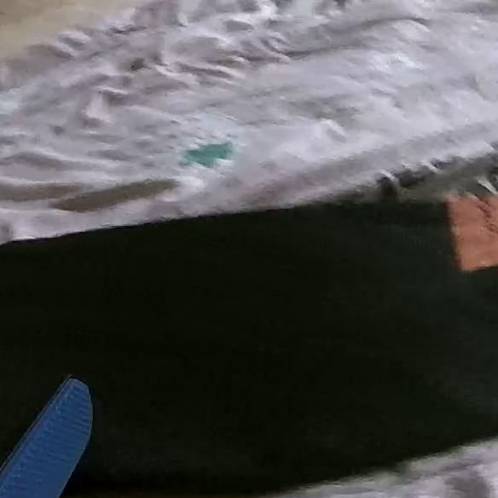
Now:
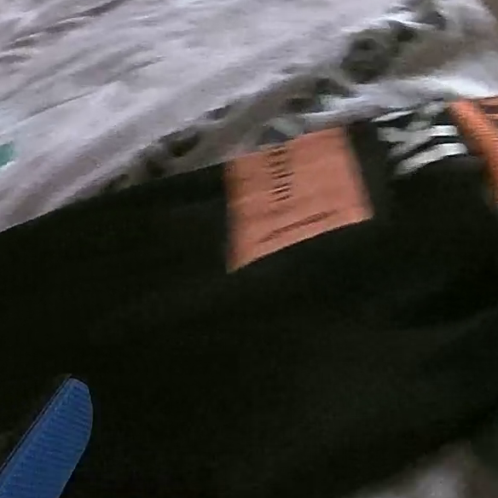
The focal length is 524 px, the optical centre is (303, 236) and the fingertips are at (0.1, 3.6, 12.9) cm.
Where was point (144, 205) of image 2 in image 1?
[383, 217]
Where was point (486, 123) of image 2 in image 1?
out of view
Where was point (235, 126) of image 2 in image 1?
[452, 177]
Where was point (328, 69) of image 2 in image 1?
out of view
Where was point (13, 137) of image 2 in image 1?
[228, 139]
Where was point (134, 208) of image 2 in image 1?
[374, 217]
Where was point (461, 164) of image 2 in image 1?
out of view
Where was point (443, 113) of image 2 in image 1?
out of view
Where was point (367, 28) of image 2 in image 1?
out of view
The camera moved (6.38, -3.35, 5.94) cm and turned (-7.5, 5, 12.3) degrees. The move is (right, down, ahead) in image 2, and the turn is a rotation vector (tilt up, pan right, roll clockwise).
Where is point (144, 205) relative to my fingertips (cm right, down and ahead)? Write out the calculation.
Same point in image 1: (383, 217)
Lens distortion: small
Without the rotation = (383, 217) rotated by (7.5, -5, -12.3) degrees = (325, 137)
Disparity in x = 325 - 144 = 181 px
Pixels from centre = 325 - 303 = 22 px
Depth = (focal length * move right - pixels from centre * move ahead) / disparity = (524 * 6.38 - 22 * 5.94) / 181 = (3343.12 - 130.68) / 181 = 3212.44 / 181 = 17.7 cm
Right of the camera = (x - centre x) * depth / focal length = (144 - 303) * 17.7 / 524 = -5.4 cm
Down from the camera = (y - centre y) * depth / focal length = (205 - 236) * 17.7 / 524 = -1.0 cm
Offset = (right, down, depth) - fingertips = (-5.4, -1.0, 17.7) - (0.1, 3.6, 12.9) = (-5.5, -4.6, 4.8) cm
Would closing now pinch that exact spot? no
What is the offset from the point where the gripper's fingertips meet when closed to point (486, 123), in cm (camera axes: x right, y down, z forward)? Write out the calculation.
Same point in image 1: out of view, so can't triangulate
Estimated depth ≈ 14.9 cm
Right of the camera ≈ 5.5 cm
Down from the camera ≈ -3.4 cm
Offset = (right, down, depth) - fingertips = (5.5, -3.4, 14.9) - (0.1, 3.6, 12.9) = (5.4, -7.0, 2.0) cm
Would closing now pinch that exact spot? no
